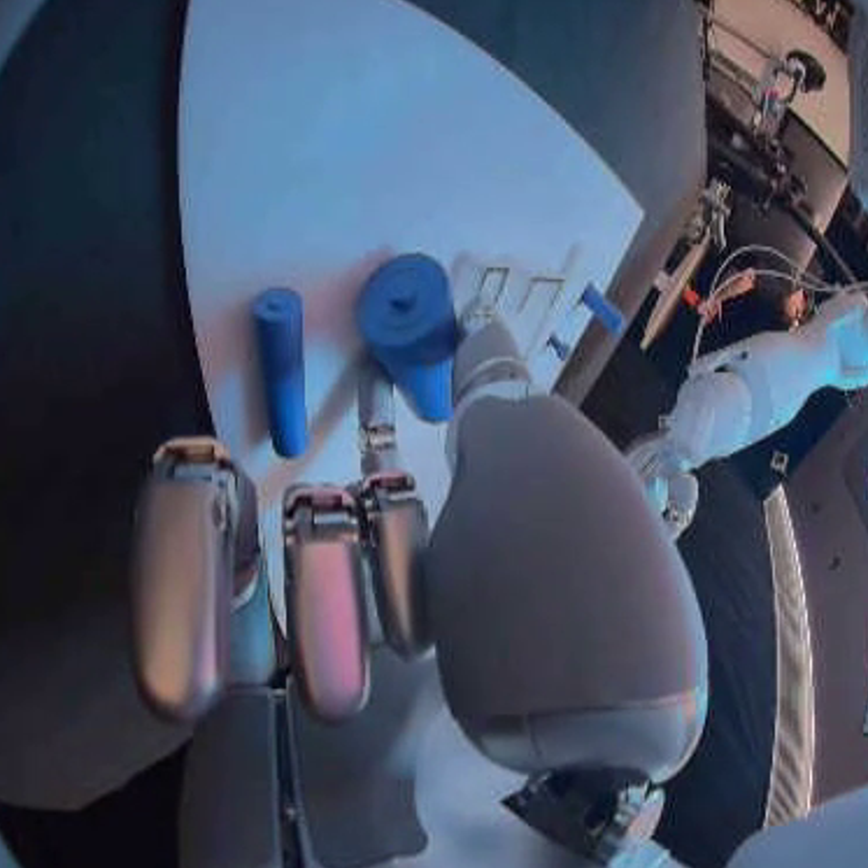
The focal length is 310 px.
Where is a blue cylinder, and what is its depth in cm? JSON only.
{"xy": [278, 315], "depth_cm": 7.5}
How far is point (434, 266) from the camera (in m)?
0.110
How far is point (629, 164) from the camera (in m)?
0.183
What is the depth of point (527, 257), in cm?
16.8
